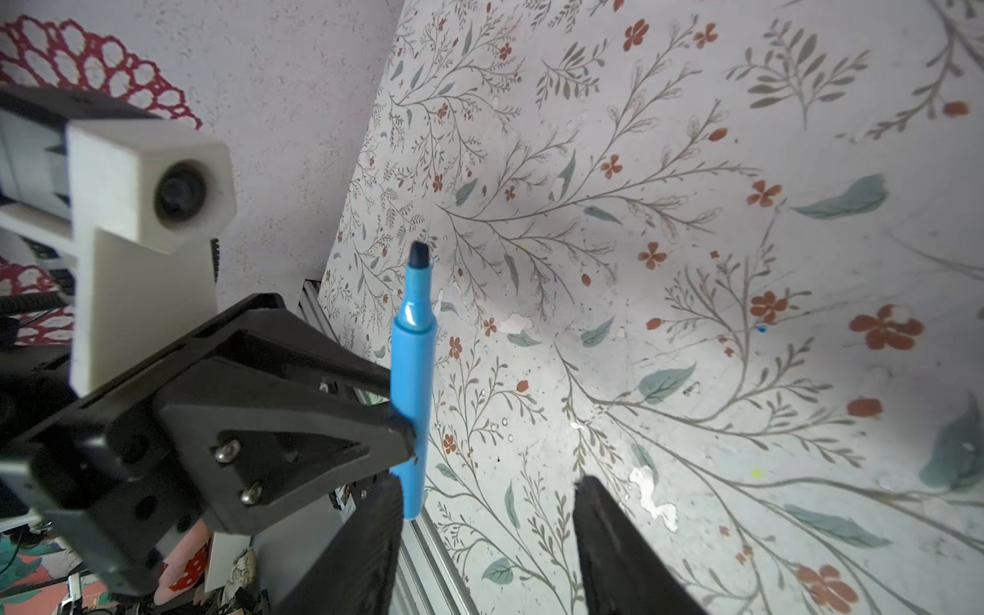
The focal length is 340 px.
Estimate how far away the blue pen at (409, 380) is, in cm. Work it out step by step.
Physical size ≈ 1.4 cm
Edge pixels: (390, 380), (432, 381)
Size in pixels = √((432 - 390)² + (381 - 380)²) = 42 px
Distance = focal length · physical size / size in pixels = 340 · 1.4 / 42 = 11.3 cm
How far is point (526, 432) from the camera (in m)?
0.242
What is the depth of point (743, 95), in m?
0.172
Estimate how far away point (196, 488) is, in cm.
12.6
